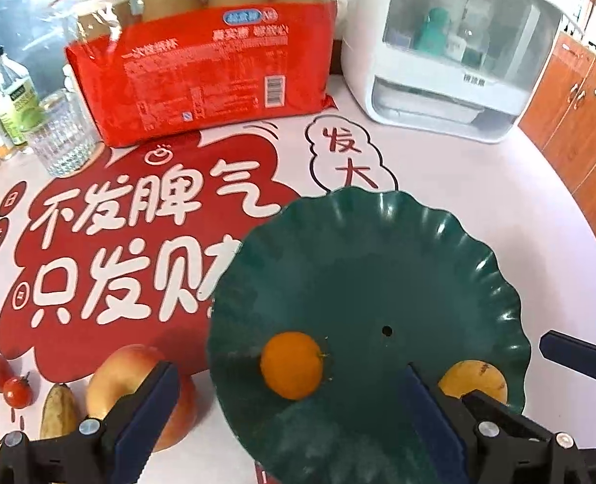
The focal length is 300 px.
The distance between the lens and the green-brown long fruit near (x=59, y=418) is 12.7 cm.
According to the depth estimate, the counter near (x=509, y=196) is 31.7 cm from the camera.
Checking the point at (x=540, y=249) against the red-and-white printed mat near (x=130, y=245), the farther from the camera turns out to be the point at (x=540, y=249).
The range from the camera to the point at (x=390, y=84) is 31.2 cm.
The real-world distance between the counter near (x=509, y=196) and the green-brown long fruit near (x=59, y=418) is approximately 50.3 cm.
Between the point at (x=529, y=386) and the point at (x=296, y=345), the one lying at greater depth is the point at (x=529, y=386).
